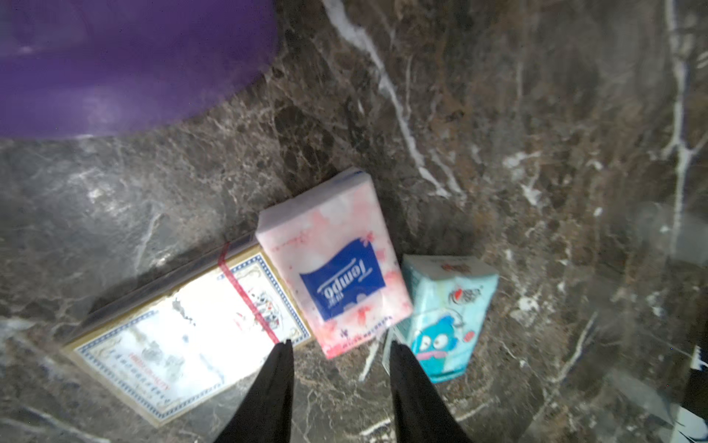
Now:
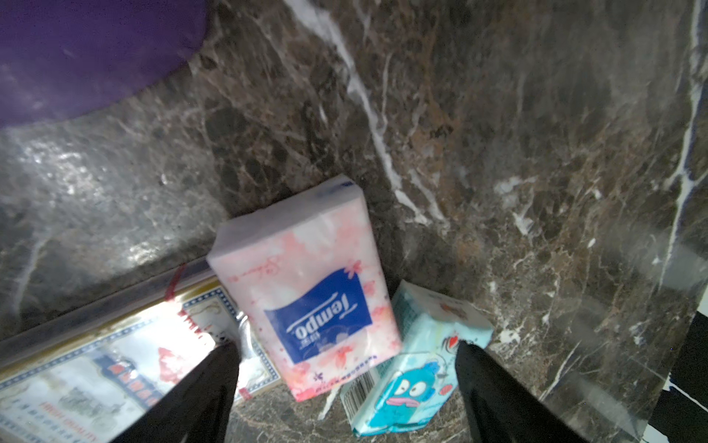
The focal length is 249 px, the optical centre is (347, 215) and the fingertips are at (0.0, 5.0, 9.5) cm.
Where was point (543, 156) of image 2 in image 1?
[545, 133]
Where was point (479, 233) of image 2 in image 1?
[493, 203]
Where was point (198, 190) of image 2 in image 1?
[268, 172]
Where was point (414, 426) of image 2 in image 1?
[452, 373]
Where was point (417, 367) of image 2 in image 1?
[433, 323]
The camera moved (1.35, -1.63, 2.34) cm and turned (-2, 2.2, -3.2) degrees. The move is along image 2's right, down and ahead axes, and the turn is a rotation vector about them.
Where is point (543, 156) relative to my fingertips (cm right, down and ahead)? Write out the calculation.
Match in image 1: (545, 133)
Lens distortion: small, but non-square pixels can throw off triangulation
Estimated depth ≈ 13.0 cm
Right of the camera ≈ 10.3 cm
Down from the camera ≈ -2.9 cm
From the fingertips = (right, down, depth) - fingertips = (10.3, -2.9, 13.0) - (0.0, 5.0, 9.5) = (10.3, -7.9, 3.5) cm
Between the fingers? no
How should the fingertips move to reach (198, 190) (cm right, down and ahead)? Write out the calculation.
Match in image 1: (268, 172)
Lens distortion: small
Without the rotation = (268, 172) rotated by (2, -2.2, 3.2) degrees = (260, 158)
Parallax in x = 260 - 198 = 62 px
Pixels from centre = 260 - 347 = -87 px
Depth = (focal length · move right - pixels from centre · move ahead) / parallax = (249 · 1.35 - (-87) · 2.34) / 62 = (336.15 - (-203.58)) / 62 = 539.73 / 62 = 8.7 cm
Right of the camera = (x - centre x) · depth / focal length = (198 - 347) · 8.7 / 249 = -5.2 cm
Down from the camera = (y - centre y) · depth / focal length = (190 - 215) · 8.7 / 249 = -0.9 cm
From the fingertips = (right, down, depth) - fingertips = (-5.2, -0.9, 8.7) - (0.0, 5.0, 9.5) = (-5.2, -5.9, -0.8) cm
Between the fingers? no
